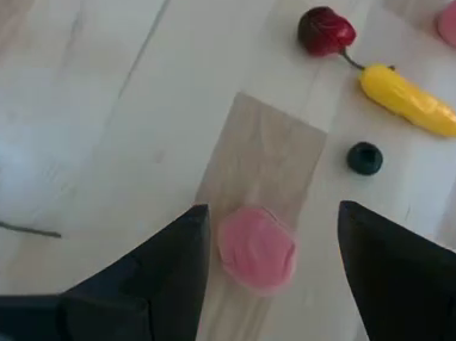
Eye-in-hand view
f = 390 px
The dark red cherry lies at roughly 0.17 m from the camera.
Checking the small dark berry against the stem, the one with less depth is the stem.
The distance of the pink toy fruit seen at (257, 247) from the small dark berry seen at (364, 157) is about 0.07 m.
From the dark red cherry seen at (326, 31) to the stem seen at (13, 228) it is 0.15 m.
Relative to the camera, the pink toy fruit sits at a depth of 0.15 m.
